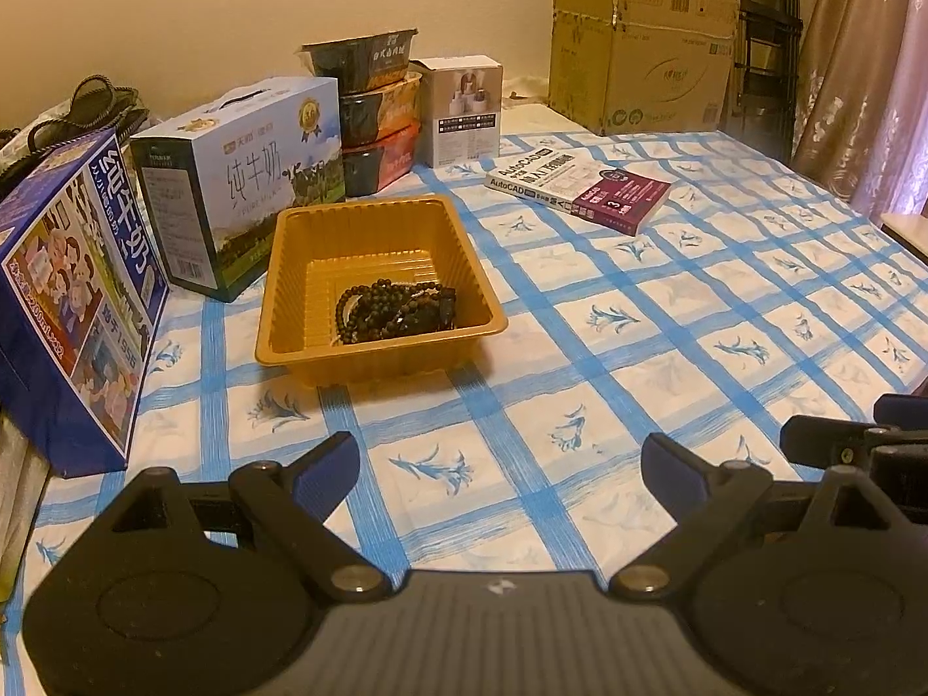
Looking at this photo directly, which side of the picture is the orange plastic tray at (296, 323) on, left or right?
Left
With x growing to the right, is centre_x minus the orange plastic tray at (296, 323)'s x greater than zero?
Yes
